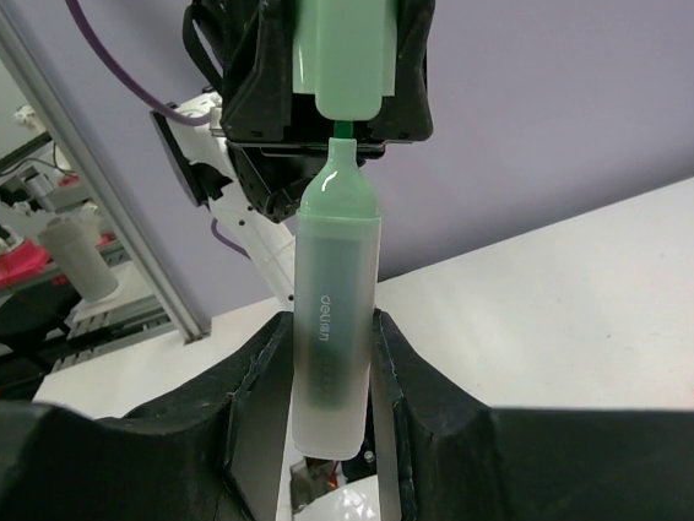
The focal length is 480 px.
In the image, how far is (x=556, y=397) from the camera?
548 millimetres

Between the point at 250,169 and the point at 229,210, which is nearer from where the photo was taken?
the point at 250,169

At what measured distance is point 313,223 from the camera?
0.13m

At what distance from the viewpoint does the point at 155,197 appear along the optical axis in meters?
0.74

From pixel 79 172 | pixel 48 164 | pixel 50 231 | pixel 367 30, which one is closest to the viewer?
pixel 367 30

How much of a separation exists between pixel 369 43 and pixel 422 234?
2.452 ft

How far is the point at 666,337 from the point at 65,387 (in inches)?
36.31

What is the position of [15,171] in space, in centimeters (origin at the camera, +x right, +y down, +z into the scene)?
(-52.6, -14.2, 75.9)

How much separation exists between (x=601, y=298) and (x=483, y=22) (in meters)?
0.42

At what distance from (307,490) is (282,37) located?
0.54 metres

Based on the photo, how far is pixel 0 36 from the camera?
58.5 cm

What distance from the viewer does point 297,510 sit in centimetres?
52.8

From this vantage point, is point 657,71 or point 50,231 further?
point 50,231

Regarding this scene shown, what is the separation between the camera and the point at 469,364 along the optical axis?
0.62 metres

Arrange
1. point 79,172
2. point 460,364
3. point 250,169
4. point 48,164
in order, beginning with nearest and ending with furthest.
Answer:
point 250,169 → point 460,364 → point 79,172 → point 48,164

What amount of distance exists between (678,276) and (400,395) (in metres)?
0.71

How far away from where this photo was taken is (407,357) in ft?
0.34

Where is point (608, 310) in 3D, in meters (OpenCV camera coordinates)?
(0.345, 0.066, 0.627)

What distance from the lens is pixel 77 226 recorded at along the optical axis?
39.74 inches

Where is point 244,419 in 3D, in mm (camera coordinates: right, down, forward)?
(-16, 25, 77)

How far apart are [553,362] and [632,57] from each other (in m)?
0.50

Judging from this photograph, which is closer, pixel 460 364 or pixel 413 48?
pixel 413 48

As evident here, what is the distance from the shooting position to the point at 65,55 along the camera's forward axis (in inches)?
24.52
